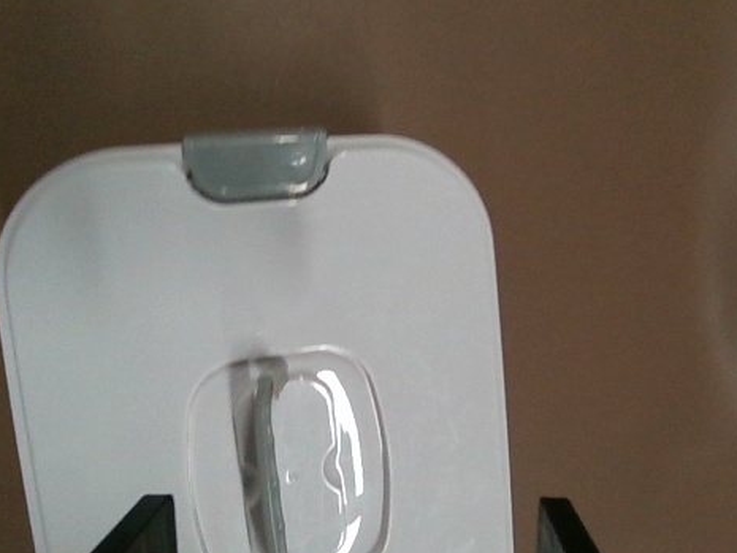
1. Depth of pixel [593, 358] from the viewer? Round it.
51 cm
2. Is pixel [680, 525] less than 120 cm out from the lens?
Yep
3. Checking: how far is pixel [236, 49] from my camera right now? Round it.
43 cm
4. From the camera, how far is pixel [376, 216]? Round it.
30 cm
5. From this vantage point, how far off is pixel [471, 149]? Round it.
47 cm
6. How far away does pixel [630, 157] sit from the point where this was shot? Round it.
51 cm
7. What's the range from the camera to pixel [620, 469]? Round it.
52 cm
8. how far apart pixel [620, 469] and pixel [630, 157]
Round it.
27 cm
